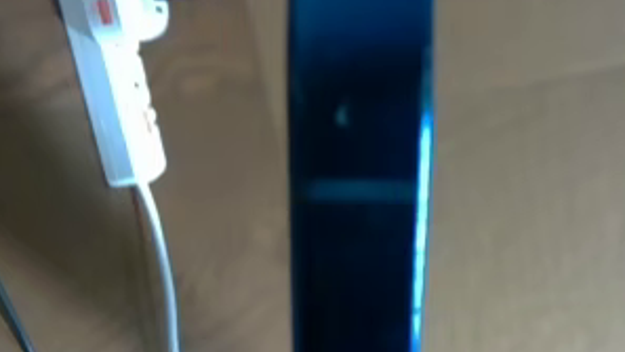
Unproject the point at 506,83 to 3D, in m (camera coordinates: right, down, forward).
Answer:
(0.244, -0.115, 0.849)

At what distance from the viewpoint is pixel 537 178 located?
85.8 cm

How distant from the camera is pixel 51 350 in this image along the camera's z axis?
42.3cm

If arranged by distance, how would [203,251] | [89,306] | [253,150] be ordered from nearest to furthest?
[89,306]
[203,251]
[253,150]

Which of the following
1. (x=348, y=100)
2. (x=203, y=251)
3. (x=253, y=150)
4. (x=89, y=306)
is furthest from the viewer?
(x=253, y=150)

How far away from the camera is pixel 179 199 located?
0.631 meters

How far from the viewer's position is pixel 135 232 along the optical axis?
0.545 meters

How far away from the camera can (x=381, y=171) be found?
0.050 metres

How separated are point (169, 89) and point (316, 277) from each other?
62.2 centimetres

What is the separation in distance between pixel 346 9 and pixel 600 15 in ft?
2.775

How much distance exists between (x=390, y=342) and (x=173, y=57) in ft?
2.116

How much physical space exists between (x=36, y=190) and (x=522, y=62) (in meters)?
0.608

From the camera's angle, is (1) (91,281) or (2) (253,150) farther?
(2) (253,150)

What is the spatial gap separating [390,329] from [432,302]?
0.910m

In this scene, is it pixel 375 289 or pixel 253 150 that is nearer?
pixel 375 289

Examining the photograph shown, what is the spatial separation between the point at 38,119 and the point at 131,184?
0.365 ft

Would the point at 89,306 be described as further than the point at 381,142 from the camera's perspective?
Yes

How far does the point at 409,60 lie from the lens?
48mm

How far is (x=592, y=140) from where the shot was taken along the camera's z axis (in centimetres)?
83.0

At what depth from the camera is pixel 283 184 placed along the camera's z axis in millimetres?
946

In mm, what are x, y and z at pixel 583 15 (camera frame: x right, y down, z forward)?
(326, -191, 807)

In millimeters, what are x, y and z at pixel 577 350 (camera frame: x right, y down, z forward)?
(356, 234, 883)

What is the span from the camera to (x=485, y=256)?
0.898 metres
